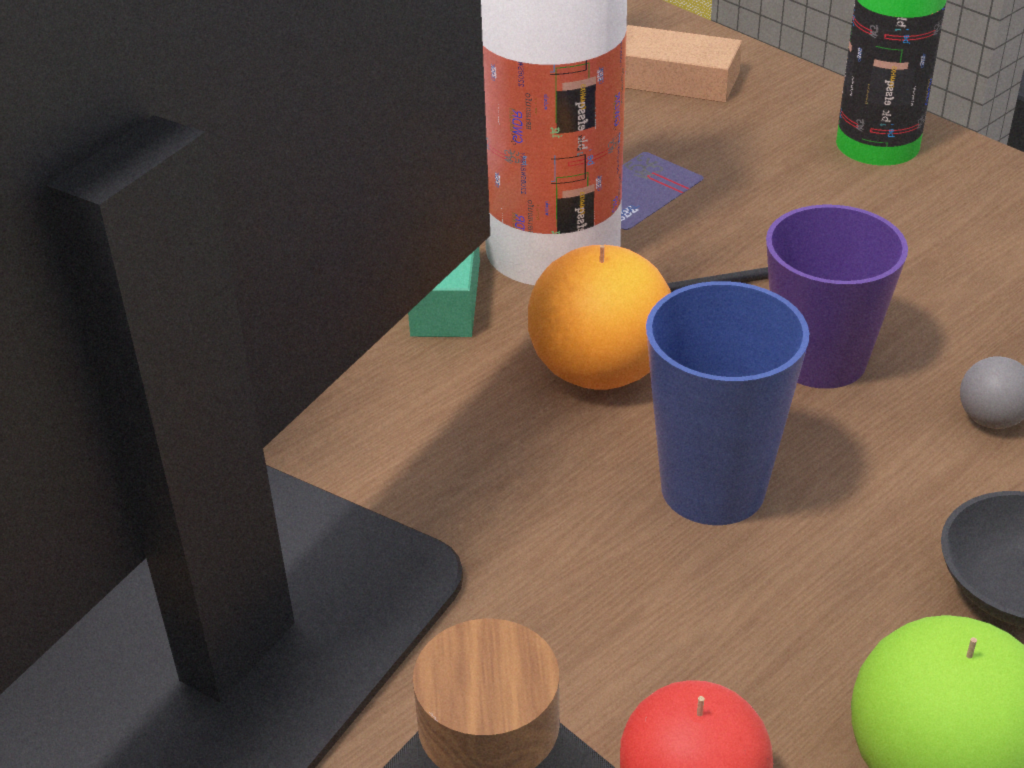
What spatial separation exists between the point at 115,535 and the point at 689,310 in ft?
1.008

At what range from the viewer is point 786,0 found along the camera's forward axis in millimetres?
2060

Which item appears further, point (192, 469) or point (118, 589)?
point (118, 589)

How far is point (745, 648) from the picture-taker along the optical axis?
27.53 inches

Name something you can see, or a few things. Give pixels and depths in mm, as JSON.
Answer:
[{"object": "box", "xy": [681, 63], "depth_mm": 1089}, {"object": "cup", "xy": [721, 413], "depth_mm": 700}]

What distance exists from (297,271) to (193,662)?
182 millimetres

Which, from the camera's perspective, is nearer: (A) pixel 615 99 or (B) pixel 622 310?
(B) pixel 622 310

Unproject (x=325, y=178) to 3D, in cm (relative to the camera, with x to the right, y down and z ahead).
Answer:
(-8.3, -9.2, 65.4)

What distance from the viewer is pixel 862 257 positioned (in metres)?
0.845

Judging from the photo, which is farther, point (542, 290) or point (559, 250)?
point (559, 250)

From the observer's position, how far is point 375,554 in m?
0.738

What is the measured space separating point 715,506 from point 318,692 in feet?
0.731

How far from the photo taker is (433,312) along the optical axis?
2.873 feet

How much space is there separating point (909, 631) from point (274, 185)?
1.075 feet

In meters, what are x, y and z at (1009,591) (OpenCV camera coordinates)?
(0.244, 0.102, 0.717)

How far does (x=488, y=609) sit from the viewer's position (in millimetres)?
722

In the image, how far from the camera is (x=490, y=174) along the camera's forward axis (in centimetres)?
89.8

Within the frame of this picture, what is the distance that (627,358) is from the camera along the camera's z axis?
805 millimetres
